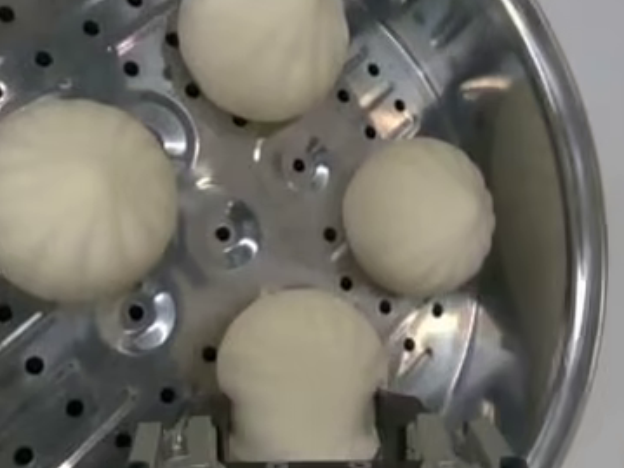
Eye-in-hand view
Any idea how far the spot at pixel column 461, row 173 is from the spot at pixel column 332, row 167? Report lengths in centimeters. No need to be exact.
6cm

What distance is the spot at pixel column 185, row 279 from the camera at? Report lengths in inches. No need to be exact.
10in

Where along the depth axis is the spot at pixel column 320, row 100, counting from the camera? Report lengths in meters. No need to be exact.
0.26m

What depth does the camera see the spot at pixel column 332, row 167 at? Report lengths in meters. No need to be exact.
0.28m

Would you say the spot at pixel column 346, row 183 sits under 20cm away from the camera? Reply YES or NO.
NO

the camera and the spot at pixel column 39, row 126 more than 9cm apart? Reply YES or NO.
YES

